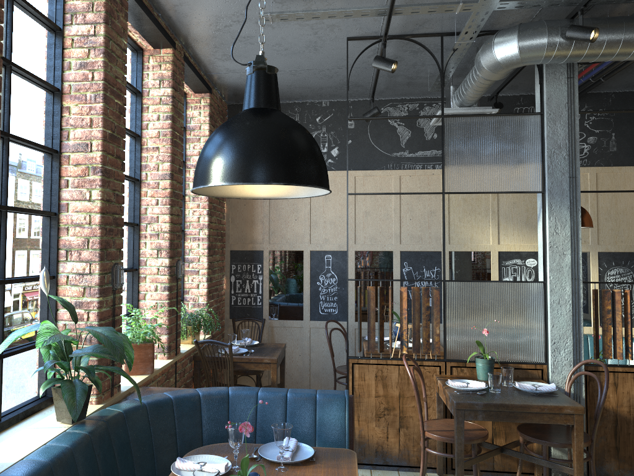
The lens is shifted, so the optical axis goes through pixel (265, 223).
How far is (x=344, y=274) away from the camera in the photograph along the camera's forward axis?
5.95m

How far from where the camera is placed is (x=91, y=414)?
2.77 m

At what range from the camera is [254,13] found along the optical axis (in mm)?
3867

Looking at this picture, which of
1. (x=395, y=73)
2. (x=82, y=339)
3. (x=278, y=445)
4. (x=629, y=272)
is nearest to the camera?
(x=278, y=445)

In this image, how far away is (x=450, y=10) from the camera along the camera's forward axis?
3.53 metres

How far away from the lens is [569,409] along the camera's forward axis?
3253 mm

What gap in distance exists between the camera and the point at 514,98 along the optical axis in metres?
5.82

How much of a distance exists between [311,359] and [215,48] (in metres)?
3.39

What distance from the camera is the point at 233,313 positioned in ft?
20.0

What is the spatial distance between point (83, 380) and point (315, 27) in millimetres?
2930

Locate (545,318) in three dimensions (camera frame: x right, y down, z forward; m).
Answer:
(2.06, 0.70, 4.01)

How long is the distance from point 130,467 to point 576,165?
3.60 m

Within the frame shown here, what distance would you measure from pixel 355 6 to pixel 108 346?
2762 millimetres

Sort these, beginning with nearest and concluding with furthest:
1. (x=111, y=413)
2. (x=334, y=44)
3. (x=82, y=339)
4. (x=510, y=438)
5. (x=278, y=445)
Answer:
(x=278, y=445), (x=111, y=413), (x=82, y=339), (x=510, y=438), (x=334, y=44)

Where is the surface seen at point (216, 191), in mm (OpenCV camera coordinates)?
(-200, -131, 2229)

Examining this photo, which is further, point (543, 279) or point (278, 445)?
point (543, 279)

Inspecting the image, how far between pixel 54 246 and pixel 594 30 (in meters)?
3.45

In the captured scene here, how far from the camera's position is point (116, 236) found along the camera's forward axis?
3142mm

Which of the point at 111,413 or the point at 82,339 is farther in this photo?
the point at 82,339

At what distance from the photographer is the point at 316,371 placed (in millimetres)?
5941

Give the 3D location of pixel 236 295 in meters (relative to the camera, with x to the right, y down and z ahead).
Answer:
(-0.32, 0.80, 6.10)

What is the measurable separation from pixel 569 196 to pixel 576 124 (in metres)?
0.53

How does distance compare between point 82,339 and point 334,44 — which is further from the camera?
point 334,44
